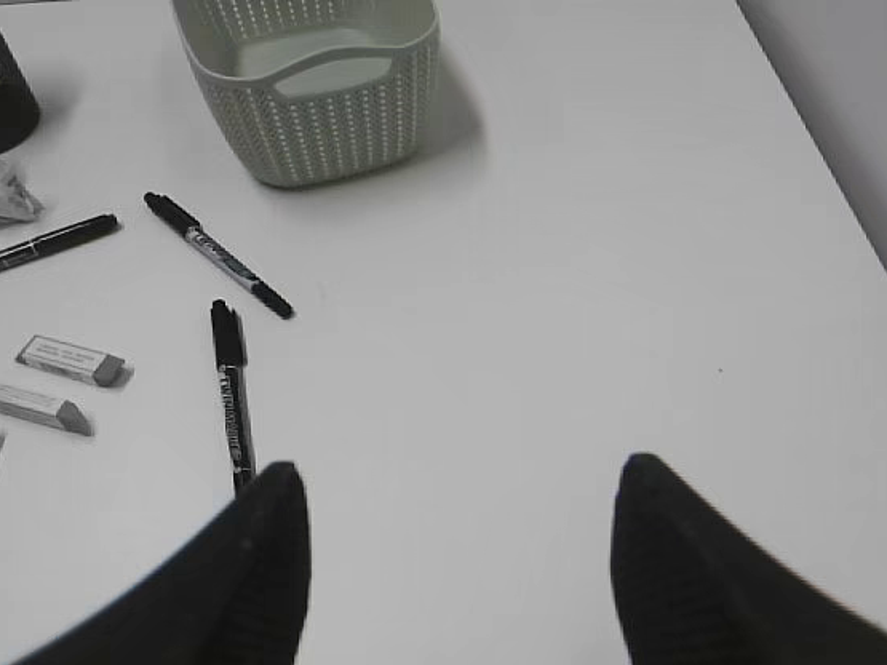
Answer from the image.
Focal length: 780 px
forward distance from the gripper tips along the approach axis to the pen at (182, 222) (cm): 38
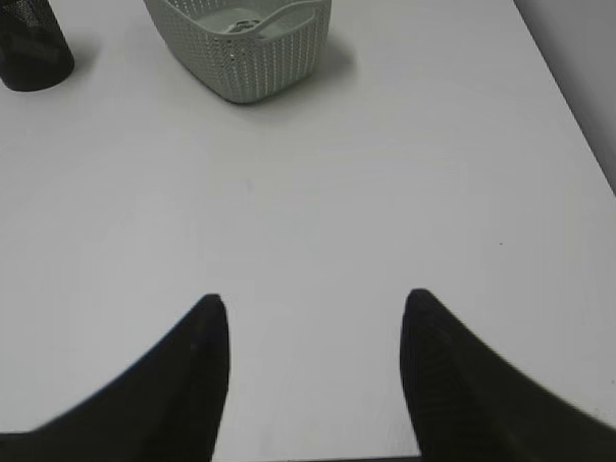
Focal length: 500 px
forward distance from the gripper tips along the approach axis to the basket at (249, 48) (cm): 39
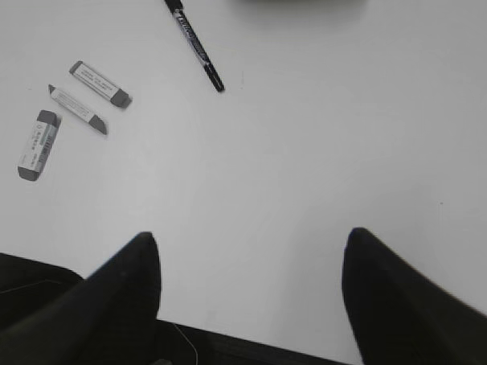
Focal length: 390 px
forward distance from the gripper tips along the approach axis to the pen at (190, 32) (cm): 32
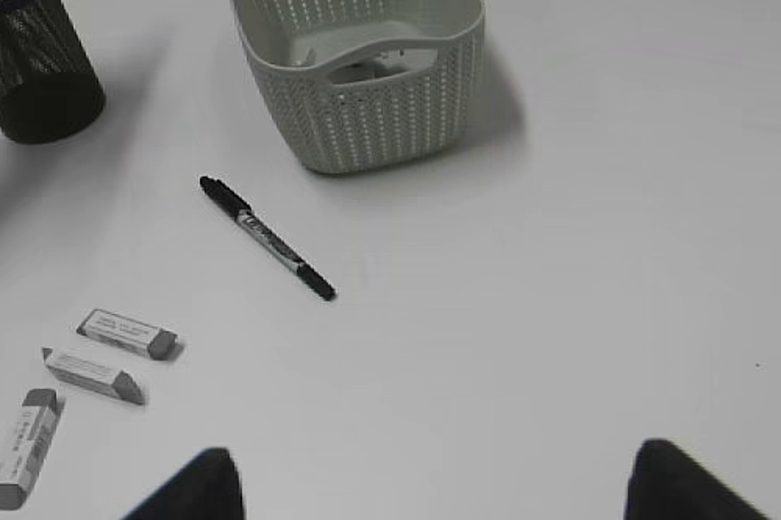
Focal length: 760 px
forward distance from the gripper tips along the approach axis to the eraser at (24, 453) (cm): 24
